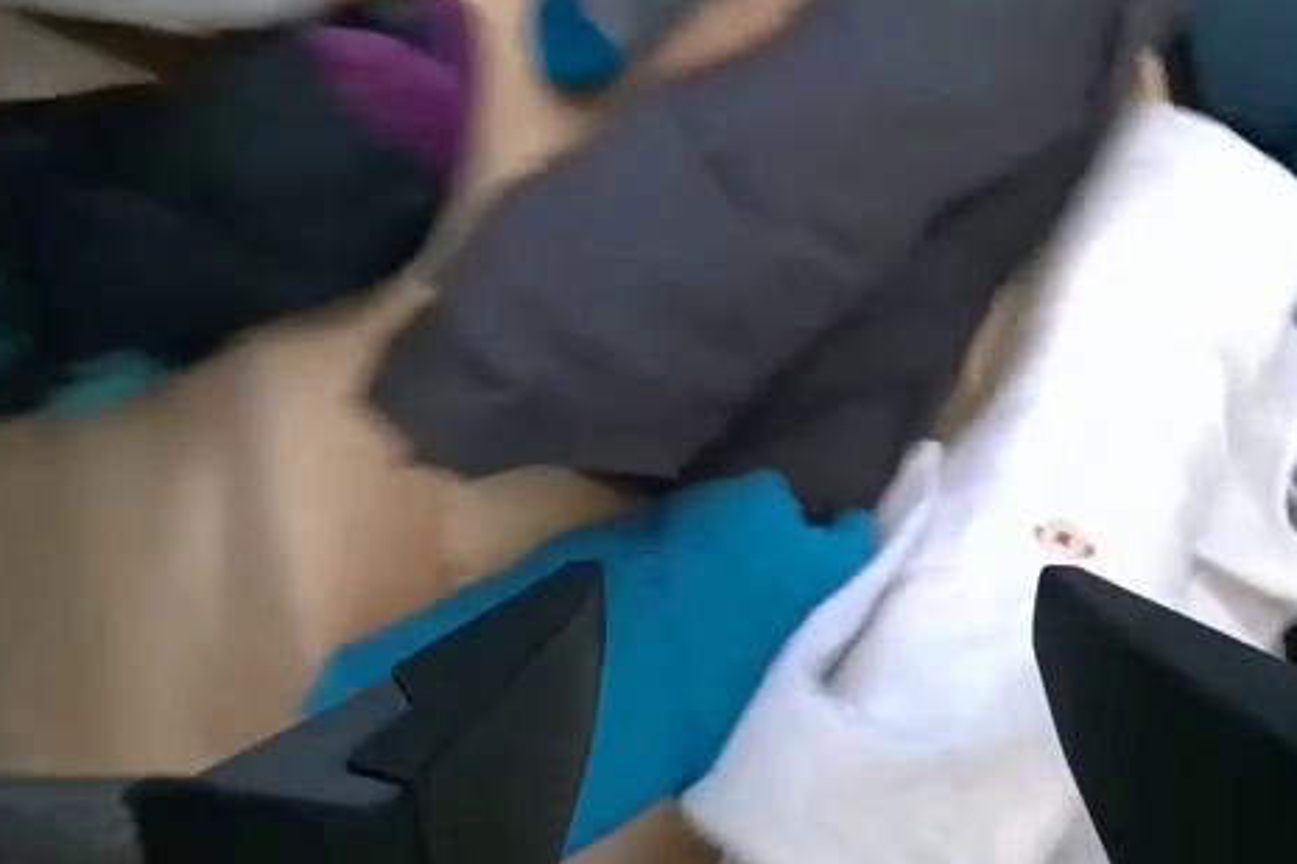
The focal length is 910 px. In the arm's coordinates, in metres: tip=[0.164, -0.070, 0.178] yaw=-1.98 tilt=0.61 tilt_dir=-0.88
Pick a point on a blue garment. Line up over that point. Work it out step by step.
Blue garment: at (647, 630)
Going straight down, the gripper lands at: (632, 605)
Error right in the image ≈ 0.004 m
Error up in the image ≈ -0.006 m
Image right, in the arm's axes = (cos(yaw), sin(yaw)) = (cos(-1.98), sin(-1.98)) = (-0.398, -0.917)
Image up, in the arm's axes = (-sin(yaw), cos(yaw)) = (0.917, -0.398)
Move = error right × image right + error up × image up = 0.004 × (-0.398, -0.917) + (-0.006) × (0.917, -0.398) = (-0.007, -0.001) m
Target = tip + move = (0.164, -0.070) + (-0.007, -0.001) = (0.157, -0.071) m
Distance to move = √((-0.007)² + (-0.001)²) = 0.007 m
Lined up already (within 0.02 m)? 0.007 < 0.02, so yes
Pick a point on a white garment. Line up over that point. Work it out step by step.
White garment: at (1018, 476)
Going straight down, the gripper lands at: (632, 605)
Error right in the image ≈ 0.110 m
Error up in the image ≈ 0.036 m
Image right, in the arm's axes = (cos(yaw), sin(yaw)) = (cos(-1.98), sin(-1.98)) = (-0.398, -0.917)
Image up, in the arm's axes = (-sin(yaw), cos(yaw)) = (0.917, -0.398)
Move = error right × image right + error up × image up = 0.110 × (-0.398, -0.917) + 0.036 × (0.917, -0.398) = (-0.011, -0.115) m
Target = tip + move = (0.164, -0.070) + (-0.011, -0.115) = (0.153, -0.185) m
Distance to move = √((-0.011)² + (-0.115)²) = 0.116 m
Lined up already (within 0.02 m)? 0.116 ≥ 0.02, so no
